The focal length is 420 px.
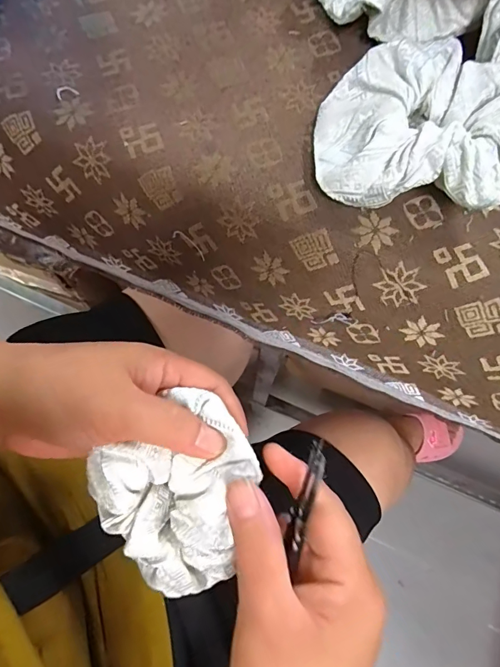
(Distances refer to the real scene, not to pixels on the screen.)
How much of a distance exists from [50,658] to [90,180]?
0.266 m

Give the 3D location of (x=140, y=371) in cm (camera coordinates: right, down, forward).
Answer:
(-5.3, 1.9, 20.2)

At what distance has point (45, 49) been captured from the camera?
268 mm

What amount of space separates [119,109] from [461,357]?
0.812 feet

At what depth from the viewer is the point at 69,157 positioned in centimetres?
24.8

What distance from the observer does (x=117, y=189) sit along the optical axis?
0.821 feet

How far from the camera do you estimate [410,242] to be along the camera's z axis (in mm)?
217

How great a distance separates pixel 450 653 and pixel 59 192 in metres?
0.983

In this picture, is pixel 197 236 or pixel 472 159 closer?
pixel 472 159

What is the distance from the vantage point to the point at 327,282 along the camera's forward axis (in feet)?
0.781

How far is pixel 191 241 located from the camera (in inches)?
10.03

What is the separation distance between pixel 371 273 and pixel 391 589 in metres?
0.871

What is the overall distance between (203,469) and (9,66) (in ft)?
0.887

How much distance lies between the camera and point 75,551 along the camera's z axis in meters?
0.253

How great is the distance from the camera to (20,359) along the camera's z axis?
193mm

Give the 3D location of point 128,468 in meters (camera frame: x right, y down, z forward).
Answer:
(-0.058, 0.065, 0.198)

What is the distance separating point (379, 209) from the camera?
22.4cm

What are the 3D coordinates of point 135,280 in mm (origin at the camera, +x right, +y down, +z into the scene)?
(-90, -41, 326)

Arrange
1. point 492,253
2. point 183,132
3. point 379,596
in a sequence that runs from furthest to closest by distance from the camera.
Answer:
point 183,132 > point 492,253 > point 379,596

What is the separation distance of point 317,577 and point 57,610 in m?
0.155

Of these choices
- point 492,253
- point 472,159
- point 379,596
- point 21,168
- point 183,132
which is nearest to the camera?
point 379,596

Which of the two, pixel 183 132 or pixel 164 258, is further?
pixel 164 258

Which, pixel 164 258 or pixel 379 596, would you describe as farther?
pixel 164 258
